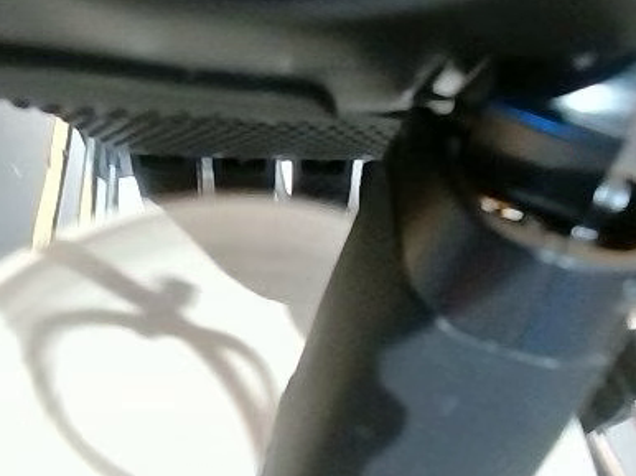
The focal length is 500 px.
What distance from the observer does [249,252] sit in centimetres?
12.4

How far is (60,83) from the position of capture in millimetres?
58

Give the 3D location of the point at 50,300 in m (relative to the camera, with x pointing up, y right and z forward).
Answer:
(-0.015, -0.066, 0.122)

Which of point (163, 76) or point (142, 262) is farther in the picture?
point (142, 262)

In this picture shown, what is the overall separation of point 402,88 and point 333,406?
0.124 ft

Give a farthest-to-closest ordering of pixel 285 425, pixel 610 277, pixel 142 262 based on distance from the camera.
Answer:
pixel 142 262 → pixel 285 425 → pixel 610 277

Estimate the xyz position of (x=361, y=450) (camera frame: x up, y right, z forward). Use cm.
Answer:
(-2.6, 0.5, 5.9)

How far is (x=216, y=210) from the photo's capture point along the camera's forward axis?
0.113 m

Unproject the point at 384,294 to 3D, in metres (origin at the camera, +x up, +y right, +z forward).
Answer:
(-0.006, 0.007, 0.055)

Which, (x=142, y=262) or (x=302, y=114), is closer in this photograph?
(x=302, y=114)

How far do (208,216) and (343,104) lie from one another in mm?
62

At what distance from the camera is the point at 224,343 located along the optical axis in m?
0.130

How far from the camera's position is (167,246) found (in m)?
0.123

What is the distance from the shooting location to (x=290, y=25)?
0.051 meters

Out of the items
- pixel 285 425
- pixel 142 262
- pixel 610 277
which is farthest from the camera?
pixel 142 262

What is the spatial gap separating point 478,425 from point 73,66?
5.8 cm

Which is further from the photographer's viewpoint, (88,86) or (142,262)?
(142,262)

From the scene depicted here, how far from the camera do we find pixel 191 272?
127 millimetres

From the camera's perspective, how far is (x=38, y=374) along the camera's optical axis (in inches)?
4.89

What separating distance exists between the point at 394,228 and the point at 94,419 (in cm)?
11.2

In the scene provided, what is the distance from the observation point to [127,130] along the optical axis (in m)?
0.074

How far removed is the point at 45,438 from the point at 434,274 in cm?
12.3

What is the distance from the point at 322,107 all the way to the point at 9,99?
0.037m
